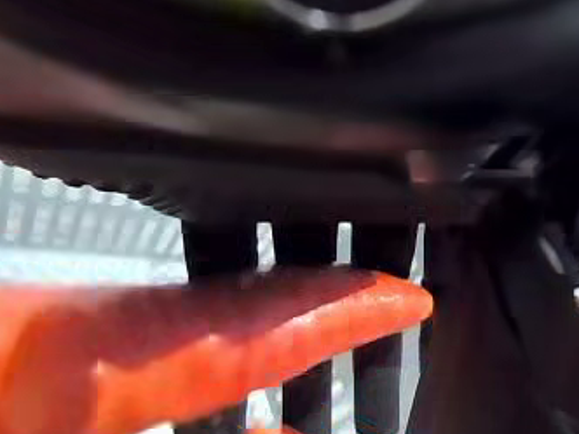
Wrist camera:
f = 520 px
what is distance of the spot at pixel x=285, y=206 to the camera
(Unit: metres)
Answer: 0.071 m
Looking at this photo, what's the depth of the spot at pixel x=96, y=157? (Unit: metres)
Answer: 0.065 m
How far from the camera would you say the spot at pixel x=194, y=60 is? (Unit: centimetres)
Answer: 5.2 cm
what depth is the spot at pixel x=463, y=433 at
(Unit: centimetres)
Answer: 5.6 cm
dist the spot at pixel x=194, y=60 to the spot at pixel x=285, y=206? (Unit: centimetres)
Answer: 2.4 cm
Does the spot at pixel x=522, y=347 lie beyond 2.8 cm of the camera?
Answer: yes
